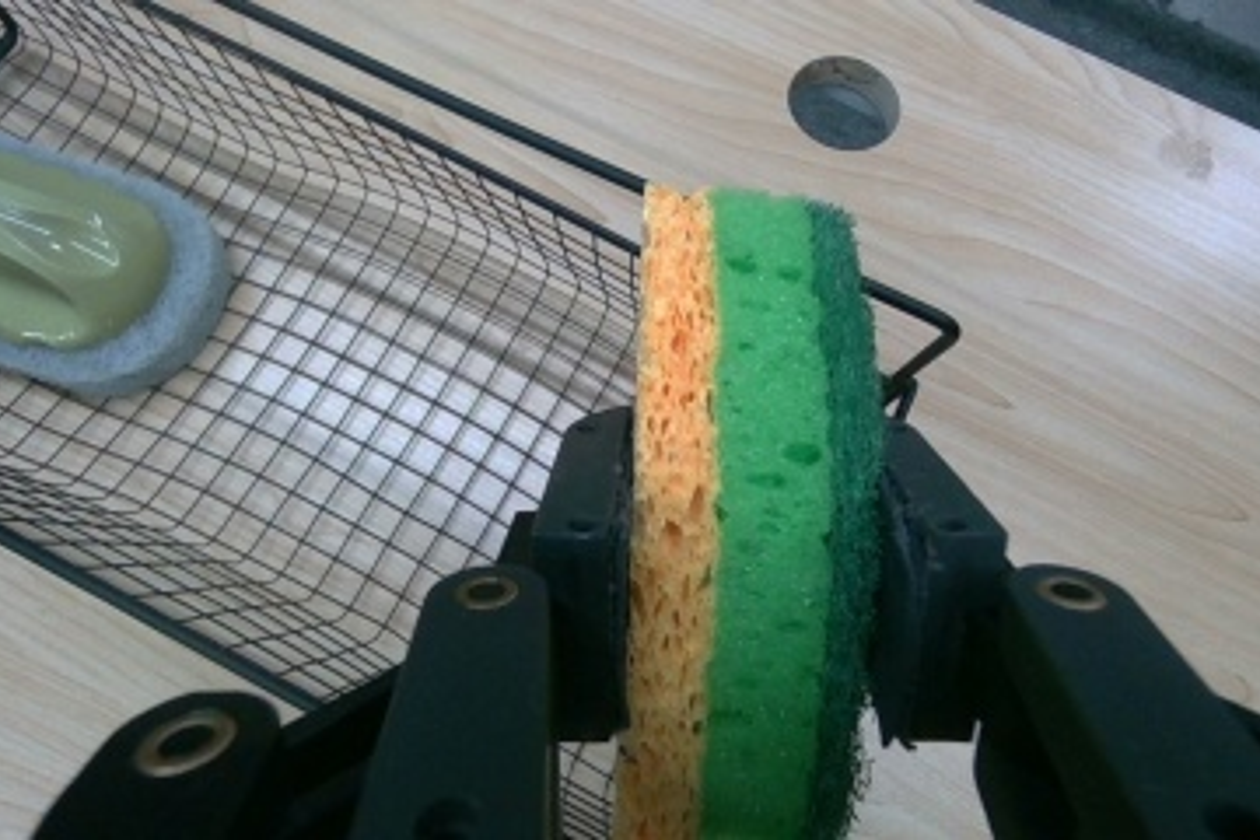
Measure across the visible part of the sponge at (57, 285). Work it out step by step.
Actual size ≈ 7.7 cm
Opposite edges: (30, 375), (93, 167)
Apparent size = √((93 − 30)² + (375 − 167)²) = 217 px
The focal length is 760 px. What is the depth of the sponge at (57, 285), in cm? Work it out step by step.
Depth = focal length × actual size ÷ apparent size = 760 × 7.7 ÷ 217 = 27.0 cm
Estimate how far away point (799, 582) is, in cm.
7.2
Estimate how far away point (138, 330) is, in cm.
25.5
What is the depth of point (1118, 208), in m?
0.322
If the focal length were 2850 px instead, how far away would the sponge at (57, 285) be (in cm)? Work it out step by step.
Depth = focal length × actual size ÷ apparent size = 2850 × 7.7 ÷ 217 = 101.1 cm
